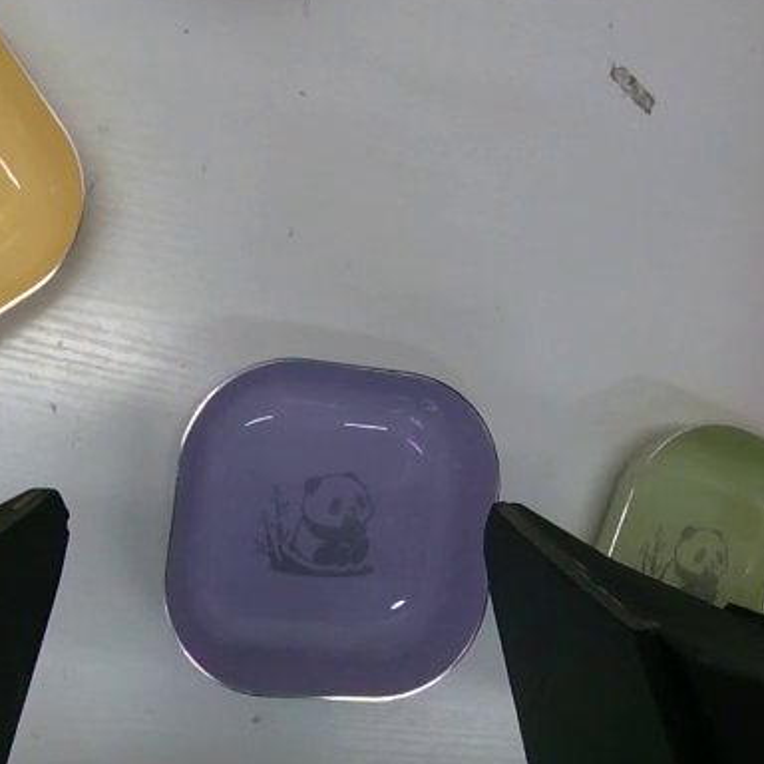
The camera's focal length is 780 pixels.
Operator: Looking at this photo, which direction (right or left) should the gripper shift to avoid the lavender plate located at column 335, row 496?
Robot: Left
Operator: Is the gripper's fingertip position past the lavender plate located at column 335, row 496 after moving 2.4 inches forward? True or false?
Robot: False
